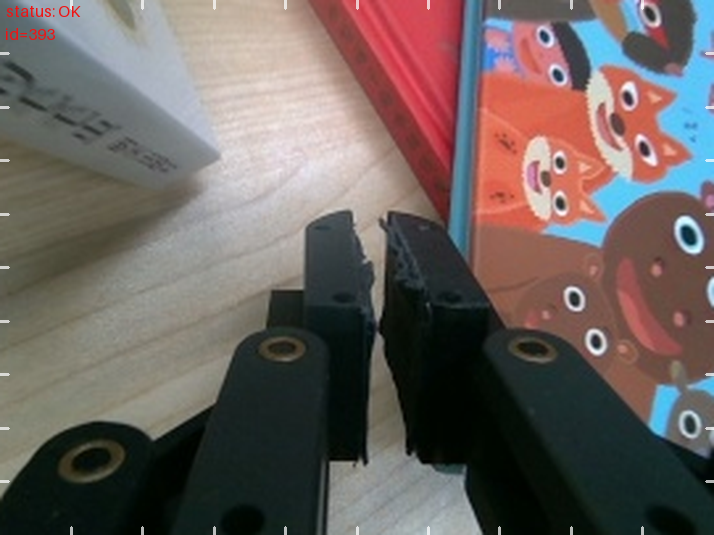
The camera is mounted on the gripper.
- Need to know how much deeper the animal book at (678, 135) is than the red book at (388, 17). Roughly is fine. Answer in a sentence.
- Relative to the camera, the animal book at (678, 135) is deeper than the red book at (388, 17) by 3 centimeters.
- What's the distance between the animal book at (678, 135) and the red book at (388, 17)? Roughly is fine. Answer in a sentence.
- Measured in 3D, the distance from the animal book at (678, 135) to the red book at (388, 17) is 9 centimeters.
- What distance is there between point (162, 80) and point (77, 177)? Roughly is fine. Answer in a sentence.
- The segment joining point (162, 80) and point (77, 177) has a length of 4 centimeters.
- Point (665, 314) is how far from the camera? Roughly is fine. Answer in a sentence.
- The scene depth at point (665, 314) is 15 centimeters.
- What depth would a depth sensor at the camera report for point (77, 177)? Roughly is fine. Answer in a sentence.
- Seen from the camera, point (77, 177) lies at a depth of 11 centimeters.
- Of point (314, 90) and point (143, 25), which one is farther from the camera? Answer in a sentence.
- Of point (143, 25) and point (314, 90), the one farther from the camera is point (314, 90).
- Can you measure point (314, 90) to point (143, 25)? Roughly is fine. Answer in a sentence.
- Between point (314, 90) and point (143, 25), the distance is 5 centimeters.
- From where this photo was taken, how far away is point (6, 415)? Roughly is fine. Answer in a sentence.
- The estimated depth of point (6, 415) from the camera is 9 centimeters.
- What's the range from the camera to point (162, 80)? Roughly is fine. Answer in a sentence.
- As far as I can tell, point (162, 80) is 8 centimeters from the camera.
